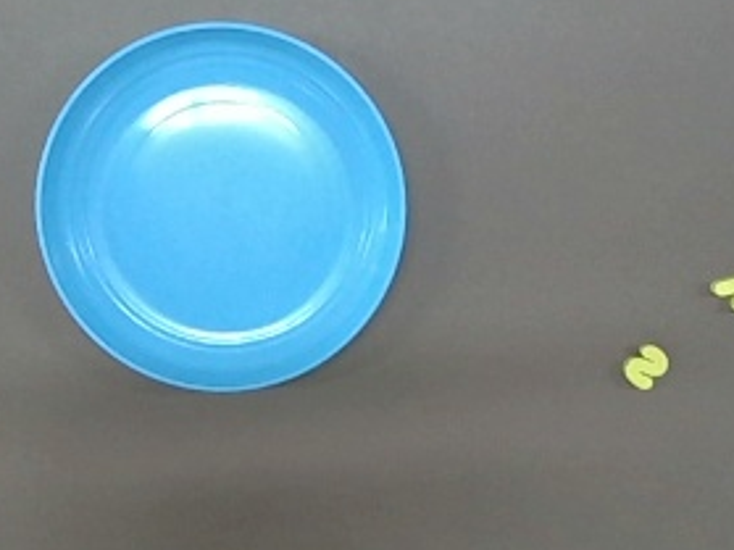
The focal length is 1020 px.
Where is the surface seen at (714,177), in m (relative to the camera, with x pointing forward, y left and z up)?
(0.582, -0.194, 0.055)

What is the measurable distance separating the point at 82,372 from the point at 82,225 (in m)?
0.086

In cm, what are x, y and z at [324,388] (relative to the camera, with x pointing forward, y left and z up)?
(58.1, 2.5, -6.4)

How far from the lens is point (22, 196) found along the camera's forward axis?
555mm

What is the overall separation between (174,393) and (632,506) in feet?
0.897

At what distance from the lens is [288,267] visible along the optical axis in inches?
22.22

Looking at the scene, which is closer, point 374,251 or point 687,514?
point 374,251

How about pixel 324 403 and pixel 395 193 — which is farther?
pixel 324 403

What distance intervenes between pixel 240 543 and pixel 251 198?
20.0cm

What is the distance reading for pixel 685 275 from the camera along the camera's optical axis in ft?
1.929

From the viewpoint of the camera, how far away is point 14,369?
56.6cm

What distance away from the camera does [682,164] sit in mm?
580

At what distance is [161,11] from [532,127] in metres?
0.213

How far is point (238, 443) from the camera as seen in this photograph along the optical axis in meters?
0.581

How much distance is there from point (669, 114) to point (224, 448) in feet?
1.025

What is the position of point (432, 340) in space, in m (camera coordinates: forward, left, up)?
(0.582, -0.036, -0.037)

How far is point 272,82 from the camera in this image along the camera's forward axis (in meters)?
0.550

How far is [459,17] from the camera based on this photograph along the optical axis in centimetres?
56.1

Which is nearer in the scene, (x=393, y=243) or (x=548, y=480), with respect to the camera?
(x=393, y=243)

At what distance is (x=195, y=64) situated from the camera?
1.786 feet

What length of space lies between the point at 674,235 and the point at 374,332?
0.178 meters
